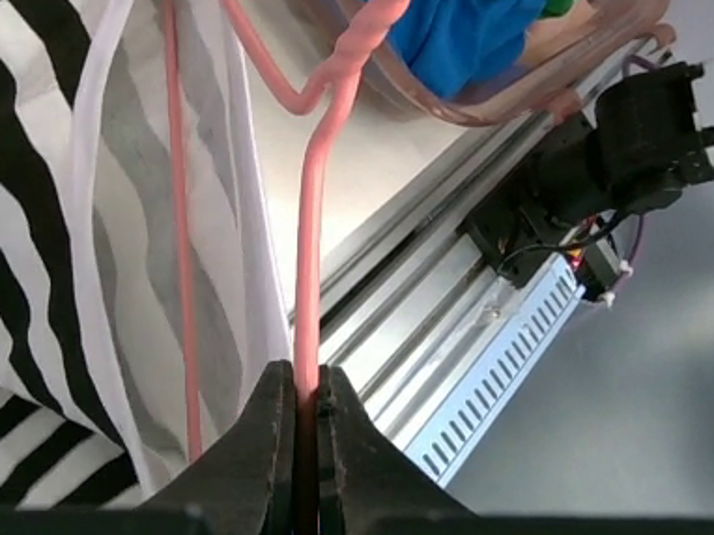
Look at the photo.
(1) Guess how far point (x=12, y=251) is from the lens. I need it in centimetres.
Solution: 32.5cm
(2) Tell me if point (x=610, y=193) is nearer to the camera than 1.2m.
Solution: Yes
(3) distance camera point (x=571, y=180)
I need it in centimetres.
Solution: 55.9cm
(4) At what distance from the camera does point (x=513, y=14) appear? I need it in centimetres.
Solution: 54.8cm
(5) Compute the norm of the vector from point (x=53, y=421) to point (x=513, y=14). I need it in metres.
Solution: 0.423m
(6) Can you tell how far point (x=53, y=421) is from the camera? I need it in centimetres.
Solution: 34.7cm
